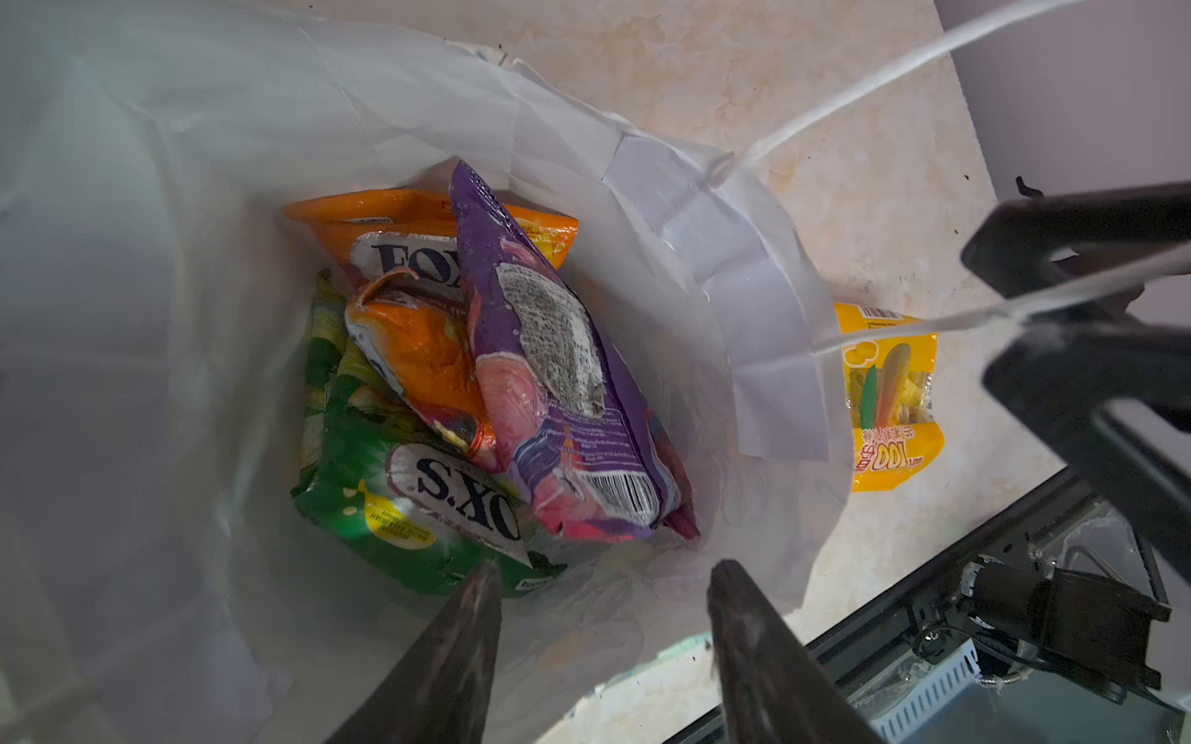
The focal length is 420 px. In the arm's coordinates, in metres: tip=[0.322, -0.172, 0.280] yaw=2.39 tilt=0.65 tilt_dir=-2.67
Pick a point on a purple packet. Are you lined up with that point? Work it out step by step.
Purple packet: pixel (554, 385)
Going straight down, the gripper lands at: (518, 464)
Error right in the image ≈ -0.005 m (measured parallel to the ground, though from here the point appears right of the landing spot)
Error up in the image ≈ 0.048 m
Image right, in the arm's axes = (cos(yaw), sin(yaw)) = (cos(2.39), sin(2.39)) = (-0.731, 0.683)
Image up, in the arm's axes = (-sin(yaw), cos(yaw)) = (-0.683, -0.731)
Move = error right × image right + error up × image up = -0.005 × (-0.731, 0.683) + 0.048 × (-0.683, -0.731) = (-0.029, -0.039) m
Goal = tip + move = (0.322, -0.172) + (-0.029, -0.039) = (0.293, -0.211) m
Length of the move = √((-0.029)² + (-0.039)²) = 0.049 m
Lined up (within 0.02 m)? 0.049 ≥ 0.02, so no
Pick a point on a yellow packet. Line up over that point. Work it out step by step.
Yellow packet: pixel (892, 398)
Going straight down, the gripper lands at: (518, 464)
Error right in the image ≈ 0.344 m
Error up in the image ≈ 0.053 m
Image right, in the arm's axes = (cos(yaw), sin(yaw)) = (cos(2.39), sin(2.39)) = (-0.731, 0.683)
Image up, in the arm's axes = (-sin(yaw), cos(yaw)) = (-0.683, -0.731)
Move = error right × image right + error up × image up = 0.344 × (-0.731, 0.683) + 0.053 × (-0.683, -0.731) = (-0.288, 0.196) m
Goal = tip + move = (0.322, -0.172) + (-0.288, 0.196) = (0.034, 0.024) m
Length of the move = √((-0.288)² + 0.196²) = 0.348 m
Lined up before the move (within 0.02 m)? 0.348 ≥ 0.02, so no
